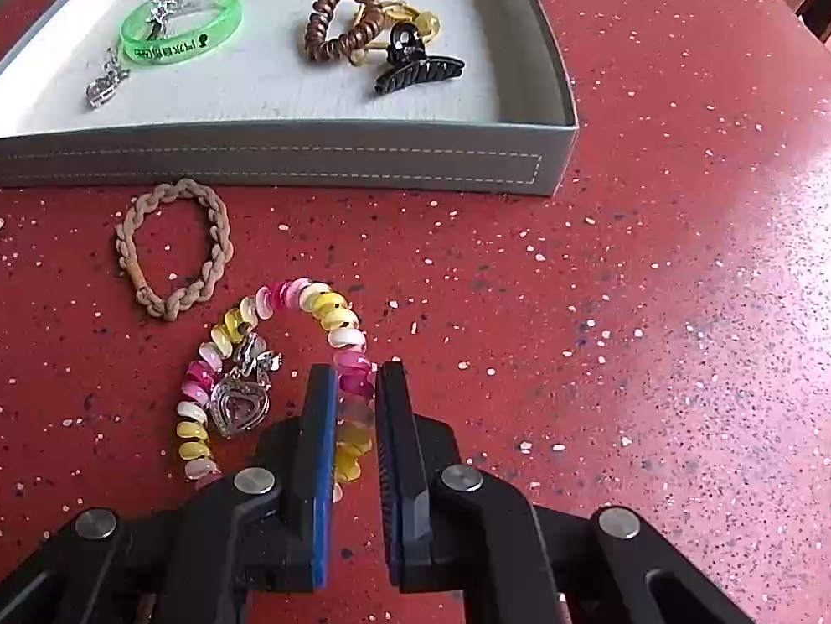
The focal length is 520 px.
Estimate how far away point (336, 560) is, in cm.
12.5
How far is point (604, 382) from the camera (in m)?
0.15
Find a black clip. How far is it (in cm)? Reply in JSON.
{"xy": [409, 62], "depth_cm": 21.9}
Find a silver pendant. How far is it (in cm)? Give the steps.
Pixel: (241, 398)
Endpoints: (223, 375), (270, 401)
Span in pixels = √((270 − 223)² + (401 − 375)²) = 54 px
True span ≈ 1.6 cm
Distance from the camera = focal length × true span ÷ span in pixels = 520 × 1.6 ÷ 54 = 15.4 cm
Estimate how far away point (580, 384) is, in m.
0.15
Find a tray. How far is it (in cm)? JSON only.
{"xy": [437, 145], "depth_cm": 17.6}
